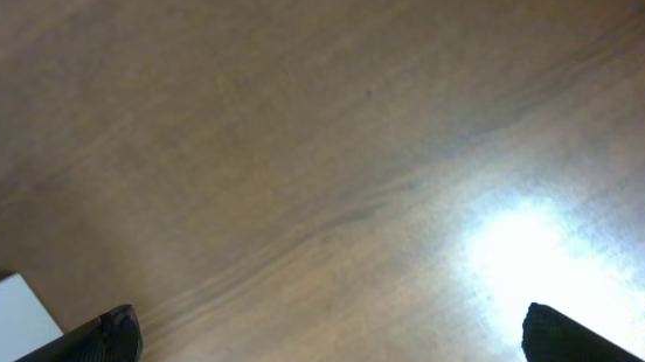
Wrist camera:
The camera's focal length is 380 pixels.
Q1. Give the 3D distance separating the spot at [325, 115] and the spot at [143, 126]. I need it in cm. Number only.
A1. 15.5

Q2. Could you tell me how far apart the spot at [392, 125] and the spot at [431, 303] really are, in cm? Number only.
A2. 17.0

Q3. What depth would a depth sensor at the camera report for the spot at [559, 43], in cm? Number only.
A3. 32.9

Q4. How far away does the spot at [143, 126] sit from the point where this was shot, in cm? Number only.
A4. 32.0

Q5. Estimate the real-world distance between the spot at [511, 299] and the spot at [18, 162]. I need it in cm. Number only.
A5. 45.8

Q6. Depth of the spot at [18, 162] from the viewer, in cm? Number only.
A6. 31.8

Q7. How far off is the spot at [325, 115] from whoever took this picture, in cm? Number only.
A7. 32.7

Q8. distance camera the spot at [431, 303]
I need it in cm. Number only.
A8. 35.4

